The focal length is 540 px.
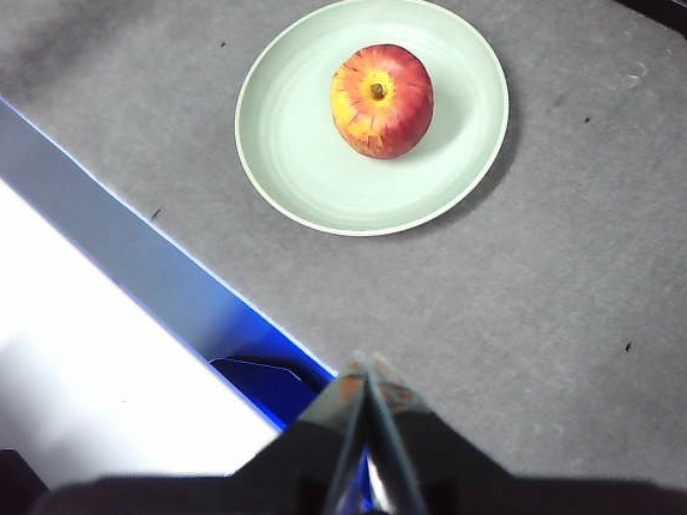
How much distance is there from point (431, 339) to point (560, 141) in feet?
0.566

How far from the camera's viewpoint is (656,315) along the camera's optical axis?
336 millimetres

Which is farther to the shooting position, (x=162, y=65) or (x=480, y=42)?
(x=162, y=65)

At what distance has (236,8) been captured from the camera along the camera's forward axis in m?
0.480

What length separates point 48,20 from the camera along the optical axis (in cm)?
51.0

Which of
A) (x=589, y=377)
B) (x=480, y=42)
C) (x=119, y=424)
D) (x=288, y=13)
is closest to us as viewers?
(x=589, y=377)

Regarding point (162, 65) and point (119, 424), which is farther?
point (162, 65)

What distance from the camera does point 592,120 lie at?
388 millimetres

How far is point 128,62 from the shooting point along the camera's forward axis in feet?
1.572

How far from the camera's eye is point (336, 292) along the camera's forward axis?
15.02 inches

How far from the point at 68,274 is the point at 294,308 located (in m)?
0.174

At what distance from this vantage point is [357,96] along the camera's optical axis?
351 millimetres

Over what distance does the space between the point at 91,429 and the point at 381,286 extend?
21.7cm

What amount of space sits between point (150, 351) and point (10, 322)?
4.44 inches

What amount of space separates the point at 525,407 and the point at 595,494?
0.983 ft

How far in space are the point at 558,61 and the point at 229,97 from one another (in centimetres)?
26.0

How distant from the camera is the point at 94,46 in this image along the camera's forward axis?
0.491 meters

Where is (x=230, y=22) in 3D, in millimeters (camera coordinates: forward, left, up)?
(476, 97, 203)

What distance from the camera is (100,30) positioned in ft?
1.628

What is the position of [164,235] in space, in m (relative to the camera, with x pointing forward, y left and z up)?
(0.417, 0.135, 0.017)

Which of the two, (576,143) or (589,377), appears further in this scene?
(576,143)

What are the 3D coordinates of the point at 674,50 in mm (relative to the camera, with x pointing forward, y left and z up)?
(393, -244, 153)

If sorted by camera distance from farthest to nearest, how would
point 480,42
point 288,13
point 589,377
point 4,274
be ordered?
point 288,13 > point 4,274 > point 480,42 > point 589,377
